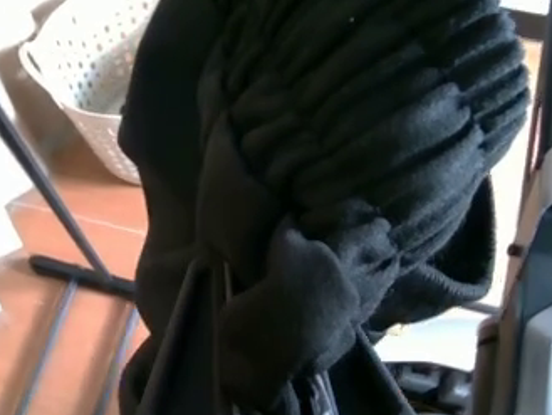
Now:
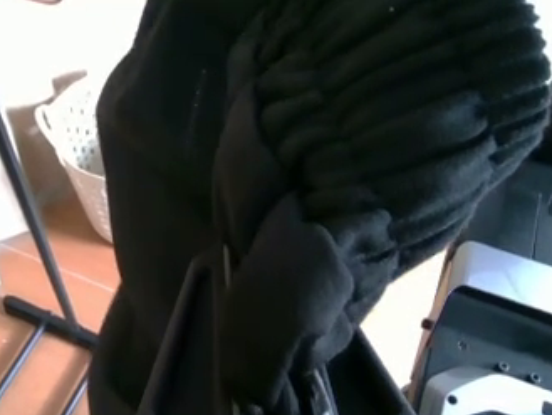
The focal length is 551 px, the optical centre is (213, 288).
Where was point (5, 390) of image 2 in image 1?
[50, 352]
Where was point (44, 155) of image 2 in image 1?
[38, 99]
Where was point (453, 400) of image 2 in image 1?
out of view
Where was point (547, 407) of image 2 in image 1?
out of view
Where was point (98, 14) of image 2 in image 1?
out of view
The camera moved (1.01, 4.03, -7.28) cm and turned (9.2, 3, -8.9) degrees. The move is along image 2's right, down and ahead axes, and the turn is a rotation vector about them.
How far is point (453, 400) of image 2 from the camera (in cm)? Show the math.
Same point in image 1: out of view, so can't triangulate
Depth: about 42.7 cm
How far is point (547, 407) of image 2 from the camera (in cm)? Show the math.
Same point in image 1: out of view, so can't triangulate
Depth: about 42.5 cm
